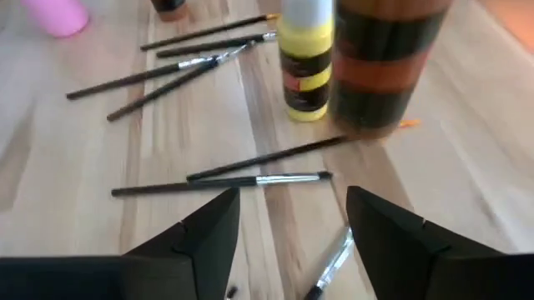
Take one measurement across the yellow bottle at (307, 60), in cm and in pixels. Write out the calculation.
Physical size ~ 2.9 cm
Opposite edges: (280, 60), (330, 60)
Apparent size = 330 - 280 = 50 px
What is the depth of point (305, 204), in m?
0.17
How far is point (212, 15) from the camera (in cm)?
28.7
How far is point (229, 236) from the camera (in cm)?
8.5
